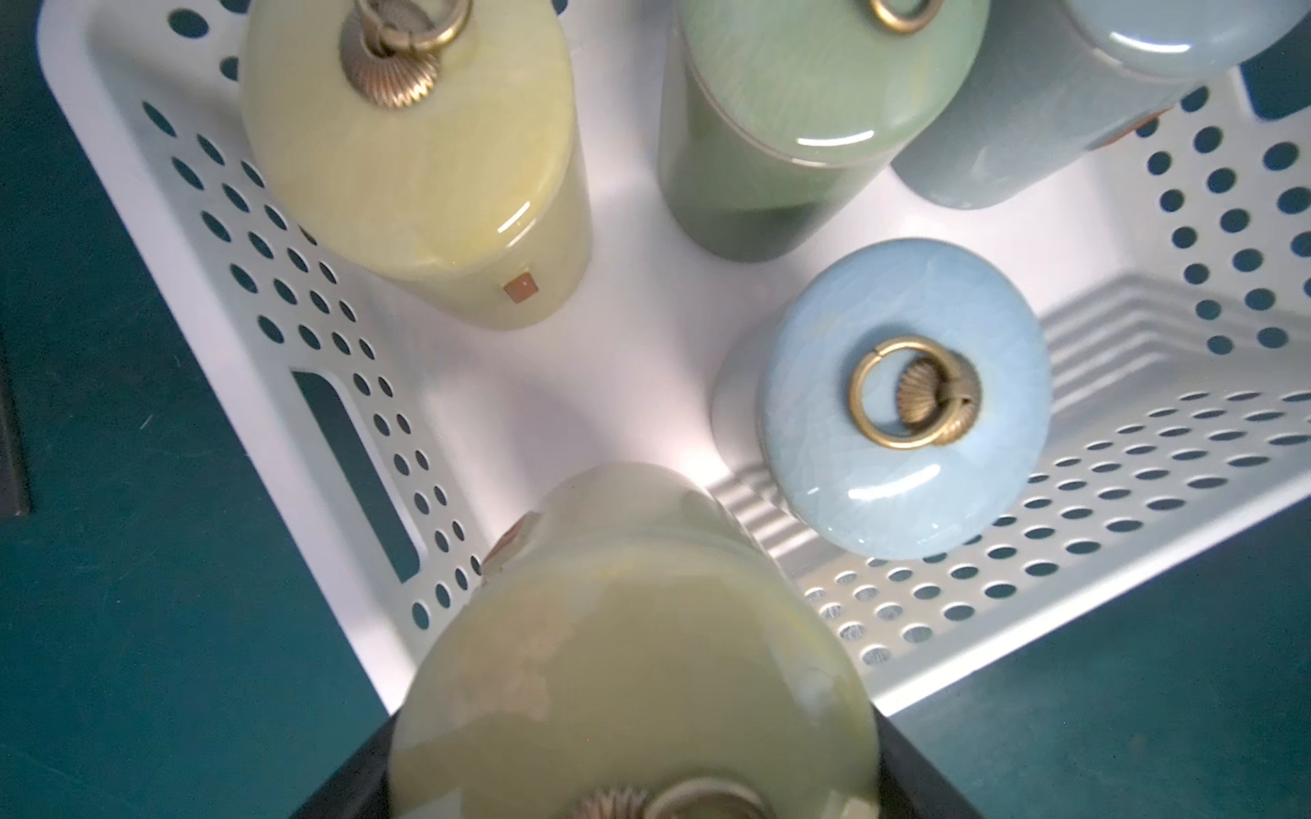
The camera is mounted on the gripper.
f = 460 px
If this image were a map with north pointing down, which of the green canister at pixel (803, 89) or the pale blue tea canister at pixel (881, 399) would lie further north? The pale blue tea canister
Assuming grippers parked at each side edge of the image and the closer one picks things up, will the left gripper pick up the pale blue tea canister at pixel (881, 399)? No
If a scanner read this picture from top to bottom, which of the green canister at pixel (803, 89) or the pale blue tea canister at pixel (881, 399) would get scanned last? The pale blue tea canister
